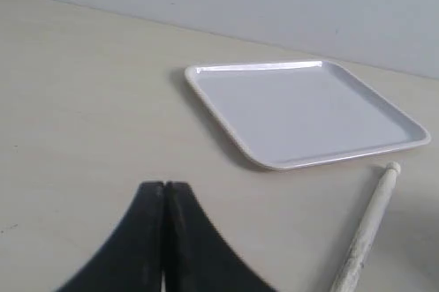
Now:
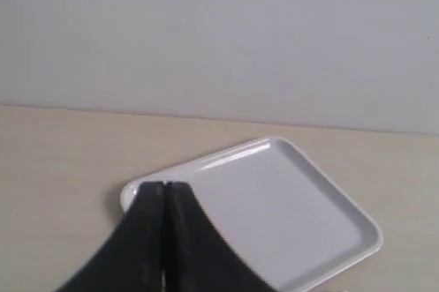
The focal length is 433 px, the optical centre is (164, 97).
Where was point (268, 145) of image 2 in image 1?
[320, 64]
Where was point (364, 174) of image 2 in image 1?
[411, 100]
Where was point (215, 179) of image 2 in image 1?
[269, 79]
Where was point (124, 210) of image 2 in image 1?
[185, 81]
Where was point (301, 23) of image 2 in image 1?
out of view
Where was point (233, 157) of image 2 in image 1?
[286, 68]
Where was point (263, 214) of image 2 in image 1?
[314, 107]
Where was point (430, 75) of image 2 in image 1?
out of view
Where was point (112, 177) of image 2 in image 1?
[173, 63]
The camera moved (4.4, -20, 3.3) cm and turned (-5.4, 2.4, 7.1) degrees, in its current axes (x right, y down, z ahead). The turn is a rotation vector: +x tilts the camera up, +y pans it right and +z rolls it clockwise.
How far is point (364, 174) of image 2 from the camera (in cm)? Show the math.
Same point in image 1: (411, 100)
Lens distortion: small
Without the rotation = (411, 100) rotated by (5.4, -2.4, -7.1) degrees = (385, 31)
Shift in y = 31 - 174 = -143 px
Pixels from centre = 31 - 97 = -66 px
Depth = (focal length · move down - pixels from centre · move ahead) / shift = (433 · (-20) - (-66) · 3.3) / (-143) = (-8660 - (-217.8)) / (-143) = -8442.2 / (-143) = 59.0 cm
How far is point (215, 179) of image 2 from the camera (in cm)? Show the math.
Same point in image 1: (269, 79)
Lens distortion: small
Without the rotation = (269, 79) rotated by (5.4, -2.4, -7.1) degrees = (245, 27)
Shift in y = 27 - 179 = -152 px
Pixels from centre = 27 - 97 = -70 px
Depth = (focal length · move down - pixels from centre · move ahead) / shift = (433 · (-20) - (-70) · 3.3) / (-152) = (-8660 - (-231)) / (-152) = -8429 / (-152) = 55.5 cm
